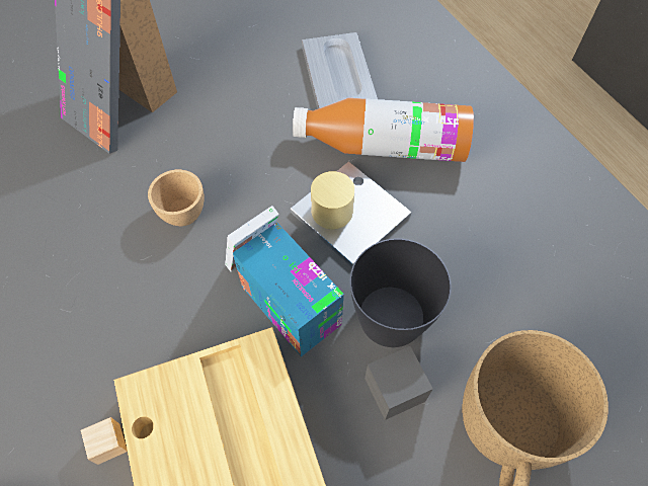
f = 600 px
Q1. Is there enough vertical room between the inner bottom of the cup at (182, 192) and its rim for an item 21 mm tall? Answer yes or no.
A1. Yes.

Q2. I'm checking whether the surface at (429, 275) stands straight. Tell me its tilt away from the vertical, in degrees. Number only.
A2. 9

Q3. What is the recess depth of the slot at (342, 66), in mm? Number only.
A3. 10

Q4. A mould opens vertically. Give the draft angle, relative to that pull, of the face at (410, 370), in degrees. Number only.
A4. 90

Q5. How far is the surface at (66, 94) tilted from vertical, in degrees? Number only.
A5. 23

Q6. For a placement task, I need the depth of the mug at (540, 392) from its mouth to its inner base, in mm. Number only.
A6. 75

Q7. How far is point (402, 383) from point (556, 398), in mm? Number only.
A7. 136

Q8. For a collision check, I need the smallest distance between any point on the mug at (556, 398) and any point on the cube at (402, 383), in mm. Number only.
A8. 25

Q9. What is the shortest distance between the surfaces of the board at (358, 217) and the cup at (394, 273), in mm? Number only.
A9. 29

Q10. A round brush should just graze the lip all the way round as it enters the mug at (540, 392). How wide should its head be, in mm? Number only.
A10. 91

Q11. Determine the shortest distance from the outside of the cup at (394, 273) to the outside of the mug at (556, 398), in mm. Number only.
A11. 43

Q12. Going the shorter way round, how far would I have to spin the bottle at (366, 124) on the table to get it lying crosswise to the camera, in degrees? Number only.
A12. 5

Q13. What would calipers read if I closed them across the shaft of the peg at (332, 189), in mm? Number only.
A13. 42

